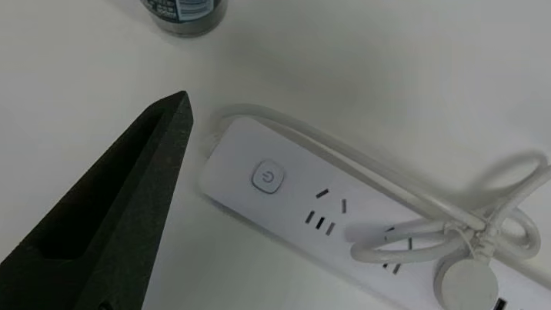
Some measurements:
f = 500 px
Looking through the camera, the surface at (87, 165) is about 0.308 m away.
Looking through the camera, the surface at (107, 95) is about 0.313 m away.
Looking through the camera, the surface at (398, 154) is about 0.311 m away.
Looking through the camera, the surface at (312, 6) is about 0.325 m away.
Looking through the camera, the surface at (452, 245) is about 0.267 m away.
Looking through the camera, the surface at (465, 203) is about 0.308 m away.
